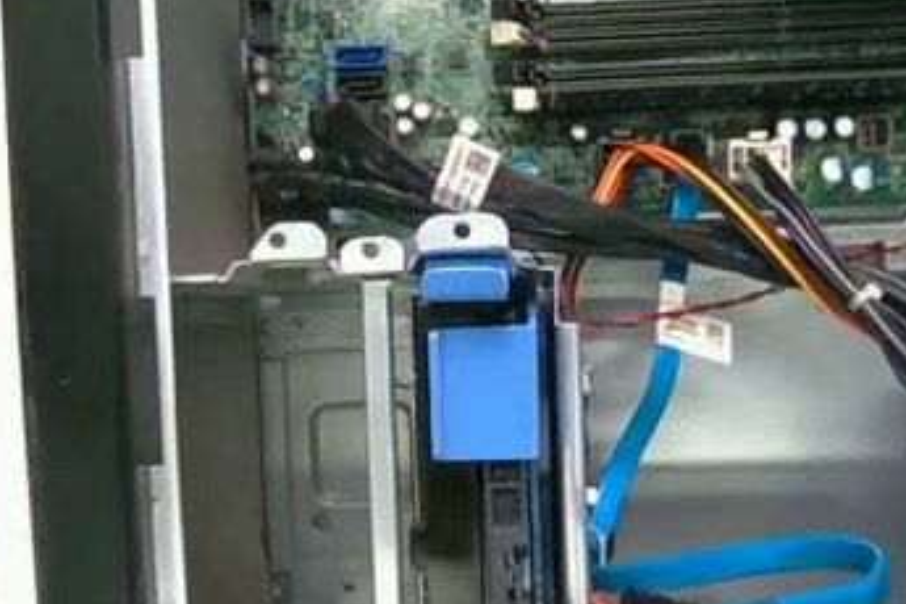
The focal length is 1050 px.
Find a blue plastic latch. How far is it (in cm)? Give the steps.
Location: (484, 368)
Opposite edges: (484, 326), (484, 460)
Span in the image = 460 - 326 = 134 px
True span ≈ 2.6 cm
Distance = focal length * true span / span in the image = 1050 * 2.6 / 134 = 20.4 cm
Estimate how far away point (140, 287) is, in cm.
19.7
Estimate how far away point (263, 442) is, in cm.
36.3
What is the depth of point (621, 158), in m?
0.308
